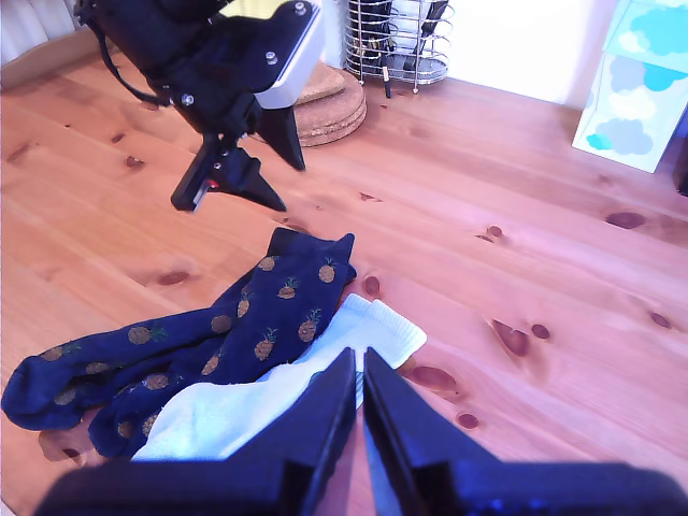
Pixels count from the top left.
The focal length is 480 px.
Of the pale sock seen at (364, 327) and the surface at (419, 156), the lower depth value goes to the pale sock seen at (364, 327).
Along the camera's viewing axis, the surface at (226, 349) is 38.2 centimeters out.
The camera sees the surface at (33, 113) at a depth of 70.5 centimeters.
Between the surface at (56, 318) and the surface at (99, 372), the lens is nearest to the surface at (99, 372).
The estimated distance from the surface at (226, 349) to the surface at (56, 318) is 17.0 centimeters.
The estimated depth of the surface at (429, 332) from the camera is 41.4 centimeters.
